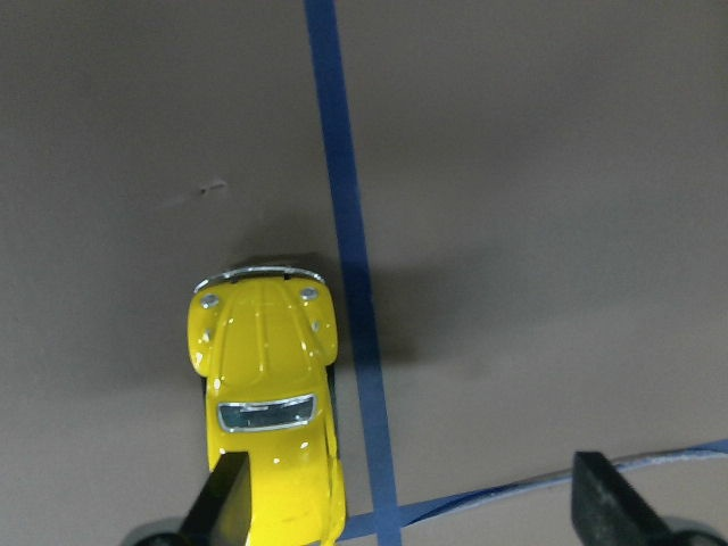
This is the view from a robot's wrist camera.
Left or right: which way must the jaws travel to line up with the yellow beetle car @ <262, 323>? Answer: left
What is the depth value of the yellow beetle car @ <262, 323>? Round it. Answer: ~17cm
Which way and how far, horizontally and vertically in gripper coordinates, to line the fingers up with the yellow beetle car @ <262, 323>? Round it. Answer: 5cm left / 4cm up
